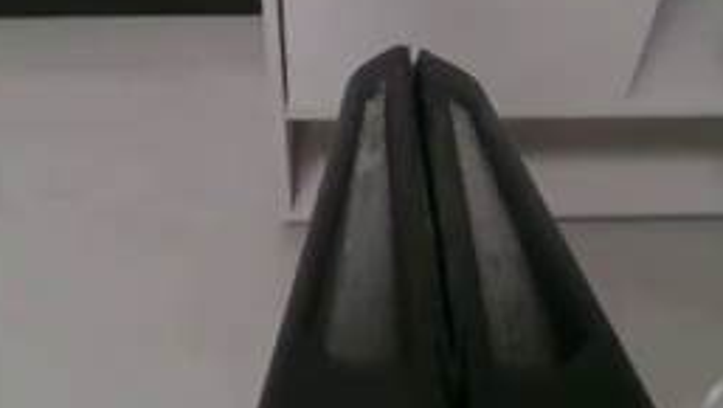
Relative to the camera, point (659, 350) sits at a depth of 22 inches.
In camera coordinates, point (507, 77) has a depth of 19 inches.
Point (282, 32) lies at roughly 18 inches from the camera.
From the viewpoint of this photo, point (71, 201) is 23 inches away.
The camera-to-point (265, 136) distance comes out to 24 inches.
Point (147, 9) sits 26 inches from the camera.
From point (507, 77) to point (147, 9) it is 12 inches.
